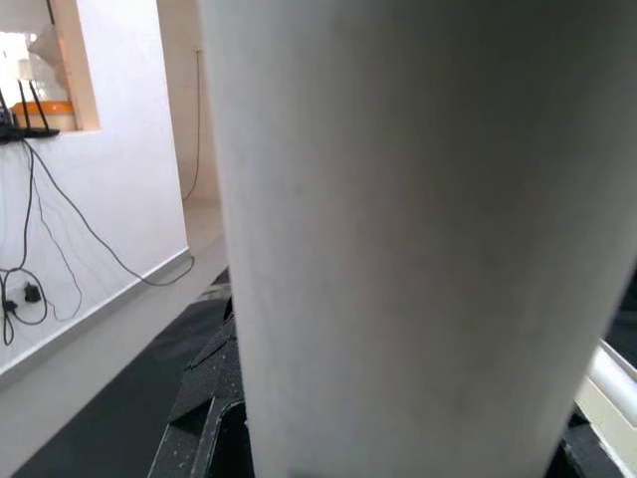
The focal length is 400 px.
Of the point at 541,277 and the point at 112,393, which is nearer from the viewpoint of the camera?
the point at 541,277

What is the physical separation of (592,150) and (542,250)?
0.012 metres

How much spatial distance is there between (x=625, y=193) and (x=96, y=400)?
0.437m

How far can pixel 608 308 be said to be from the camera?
5.6 centimetres

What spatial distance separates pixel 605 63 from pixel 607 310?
34mm

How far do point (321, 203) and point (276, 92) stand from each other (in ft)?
0.045

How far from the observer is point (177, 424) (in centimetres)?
6.6

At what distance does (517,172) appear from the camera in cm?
4.4

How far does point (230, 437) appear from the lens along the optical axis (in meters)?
0.065

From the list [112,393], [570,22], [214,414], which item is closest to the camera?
[570,22]

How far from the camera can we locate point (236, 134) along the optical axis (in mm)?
50

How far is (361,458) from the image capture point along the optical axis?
0.194ft

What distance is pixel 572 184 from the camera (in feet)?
0.147

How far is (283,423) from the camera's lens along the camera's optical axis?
0.061m

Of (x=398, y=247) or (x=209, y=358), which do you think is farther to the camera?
(x=209, y=358)

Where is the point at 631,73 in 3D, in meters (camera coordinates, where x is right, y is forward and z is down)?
(0.033, 0.043, -0.017)

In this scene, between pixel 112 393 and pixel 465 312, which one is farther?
pixel 112 393

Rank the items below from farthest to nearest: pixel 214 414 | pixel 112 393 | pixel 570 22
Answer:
pixel 112 393
pixel 214 414
pixel 570 22

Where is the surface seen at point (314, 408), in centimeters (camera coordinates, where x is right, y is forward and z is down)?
(0.0, 5.8, 2.5)

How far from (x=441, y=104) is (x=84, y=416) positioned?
1.384 ft

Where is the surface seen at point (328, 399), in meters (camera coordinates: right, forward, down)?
(0.002, 0.056, 0.023)

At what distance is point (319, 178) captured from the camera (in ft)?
0.153

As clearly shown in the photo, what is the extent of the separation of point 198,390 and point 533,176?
0.062m
